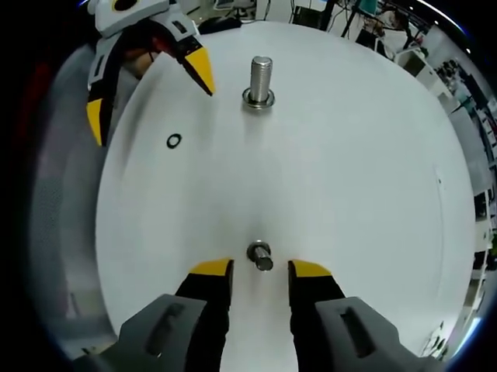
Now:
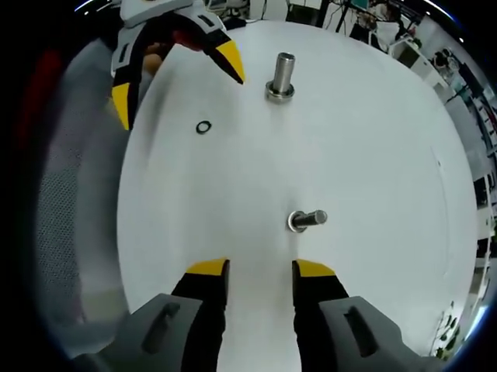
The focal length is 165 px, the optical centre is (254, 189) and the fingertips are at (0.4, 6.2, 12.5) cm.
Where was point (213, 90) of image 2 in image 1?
[190, 99]
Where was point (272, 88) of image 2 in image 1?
[249, 98]
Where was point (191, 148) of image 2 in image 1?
[162, 163]
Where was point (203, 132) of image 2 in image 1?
[173, 147]
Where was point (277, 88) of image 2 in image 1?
[254, 98]
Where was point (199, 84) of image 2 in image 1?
[178, 91]
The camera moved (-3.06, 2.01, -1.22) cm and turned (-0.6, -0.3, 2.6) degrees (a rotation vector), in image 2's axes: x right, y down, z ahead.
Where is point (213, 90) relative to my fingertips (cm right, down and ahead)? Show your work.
Match in image 1: (190, 99)
Lens distortion: too large to triangulate
Estimated depth ≈ 19.3 cm
Right of the camera ≈ -5.6 cm
Down from the camera ≈ -13.8 cm
Offset = (right, down, depth) − fingertips = (-5.6, -13.8, 19.3) − (0.4, 6.2, 12.5) = (-6.0, -20.0, 6.8) cm
Between the fingers? no
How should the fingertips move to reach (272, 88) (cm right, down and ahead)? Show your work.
Match in image 1: (249, 98)
Lens distortion: too large to triangulate
Estimated depth ≈ 17.4 cm
Right of the camera ≈ 2.2 cm
Down from the camera ≈ -12.4 cm
Offset = (right, down, depth) − fingertips = (2.2, -12.4, 17.4) − (0.4, 6.2, 12.5) = (1.8, -18.6, 4.9) cm
Between the fingers? no
